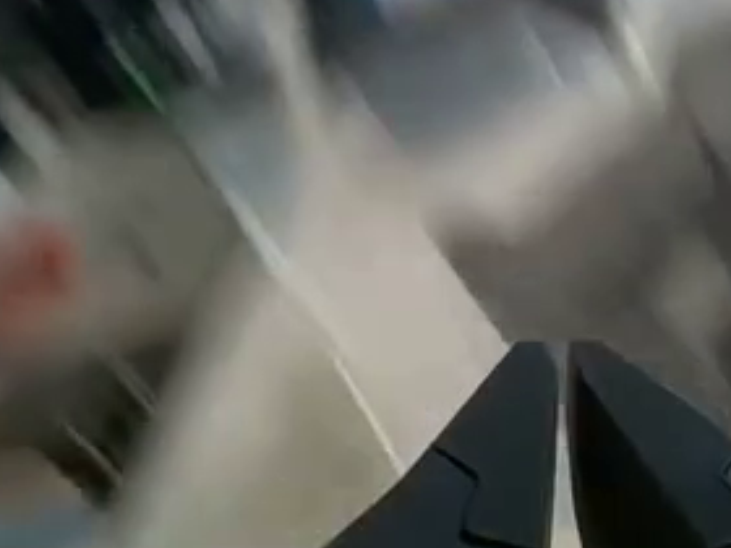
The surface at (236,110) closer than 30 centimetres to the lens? Nope
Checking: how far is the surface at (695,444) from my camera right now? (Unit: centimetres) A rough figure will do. 7 centimetres
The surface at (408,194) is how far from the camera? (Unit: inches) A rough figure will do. 16 inches
